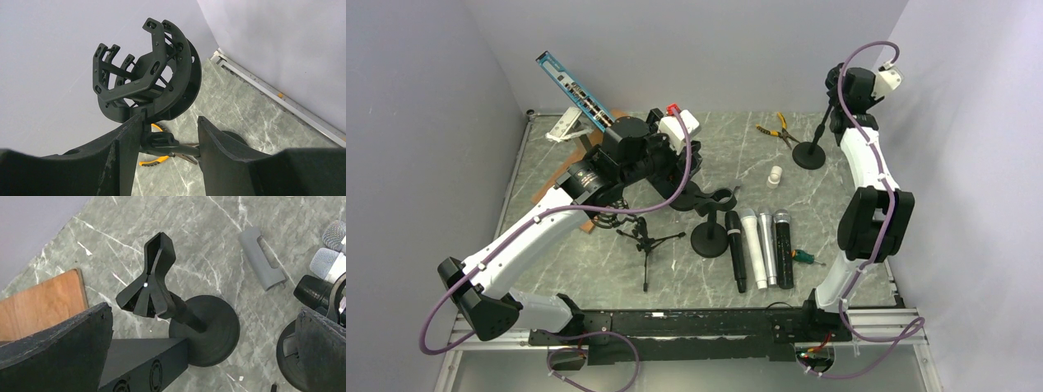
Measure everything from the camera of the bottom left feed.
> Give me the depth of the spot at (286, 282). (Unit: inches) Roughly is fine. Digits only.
18
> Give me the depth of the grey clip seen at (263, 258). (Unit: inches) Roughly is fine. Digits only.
19
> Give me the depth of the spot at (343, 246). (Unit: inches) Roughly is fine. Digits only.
16
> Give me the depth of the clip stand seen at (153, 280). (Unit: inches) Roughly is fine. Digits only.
11
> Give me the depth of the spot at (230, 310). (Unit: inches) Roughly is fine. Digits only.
19
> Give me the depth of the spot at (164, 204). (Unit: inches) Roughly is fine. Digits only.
23
